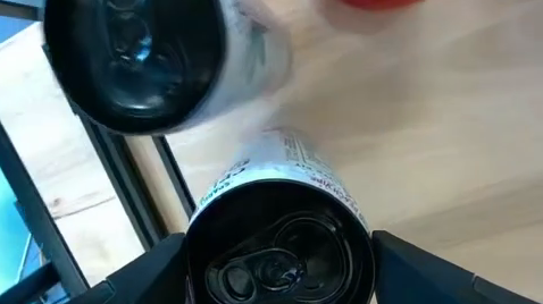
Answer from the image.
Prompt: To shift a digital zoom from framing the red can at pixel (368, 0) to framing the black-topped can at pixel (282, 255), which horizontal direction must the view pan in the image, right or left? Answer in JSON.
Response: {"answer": "left"}

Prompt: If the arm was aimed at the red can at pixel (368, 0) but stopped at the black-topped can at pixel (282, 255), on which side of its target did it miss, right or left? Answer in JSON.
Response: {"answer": "left"}

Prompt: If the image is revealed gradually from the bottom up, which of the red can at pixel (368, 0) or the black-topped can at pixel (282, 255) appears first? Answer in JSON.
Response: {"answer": "the black-topped can"}

